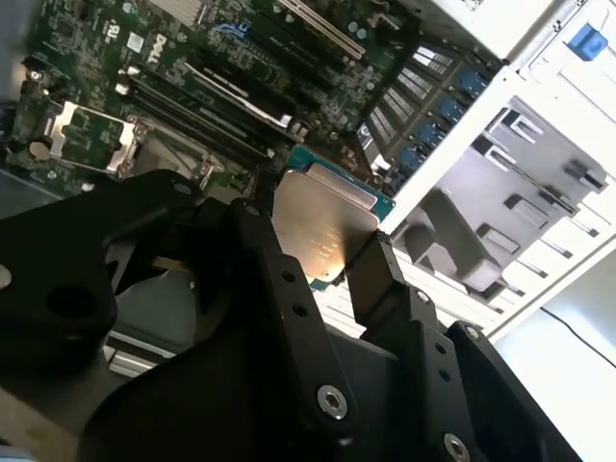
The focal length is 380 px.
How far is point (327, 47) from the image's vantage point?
0.337 metres

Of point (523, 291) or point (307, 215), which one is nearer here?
point (307, 215)

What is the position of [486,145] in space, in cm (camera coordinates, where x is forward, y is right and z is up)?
(39.2, 18.6, 8.8)

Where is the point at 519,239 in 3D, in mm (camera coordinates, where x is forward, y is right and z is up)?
(474, 266, -11)

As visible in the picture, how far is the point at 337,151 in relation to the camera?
1.256ft

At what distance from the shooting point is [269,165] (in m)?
0.391

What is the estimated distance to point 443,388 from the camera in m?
0.078

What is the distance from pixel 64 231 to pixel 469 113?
218 millimetres

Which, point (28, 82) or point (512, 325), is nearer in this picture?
point (28, 82)

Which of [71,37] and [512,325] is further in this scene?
[512,325]

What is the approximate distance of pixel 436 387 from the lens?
0.254 feet

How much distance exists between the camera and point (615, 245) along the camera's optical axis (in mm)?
493

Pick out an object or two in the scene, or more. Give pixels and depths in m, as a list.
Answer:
- cpu (322, 232): 0.149 m

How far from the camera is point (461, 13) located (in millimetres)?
199

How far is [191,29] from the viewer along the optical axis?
1.082 feet

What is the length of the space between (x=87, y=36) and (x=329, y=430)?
394 mm

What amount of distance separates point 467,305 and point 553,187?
200 millimetres

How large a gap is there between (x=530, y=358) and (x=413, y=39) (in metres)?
0.575
